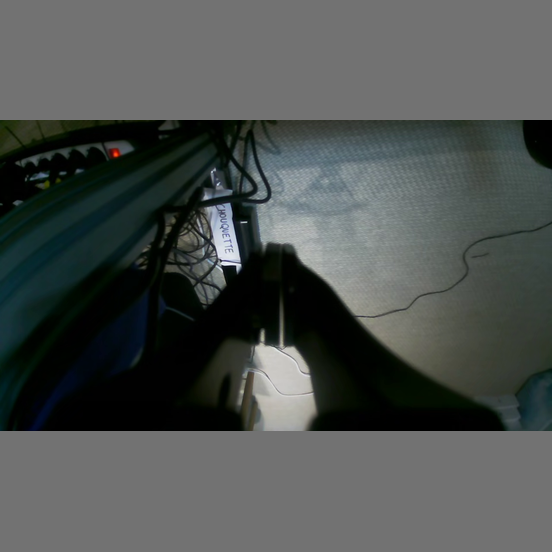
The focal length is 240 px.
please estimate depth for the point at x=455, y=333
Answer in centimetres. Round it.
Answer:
Approx. 86 centimetres
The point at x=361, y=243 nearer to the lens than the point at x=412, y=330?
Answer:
Yep
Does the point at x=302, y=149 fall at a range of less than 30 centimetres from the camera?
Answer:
Nope
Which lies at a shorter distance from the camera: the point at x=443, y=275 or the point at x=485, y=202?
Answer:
The point at x=485, y=202
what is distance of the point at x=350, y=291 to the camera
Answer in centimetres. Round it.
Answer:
Approx. 76 centimetres
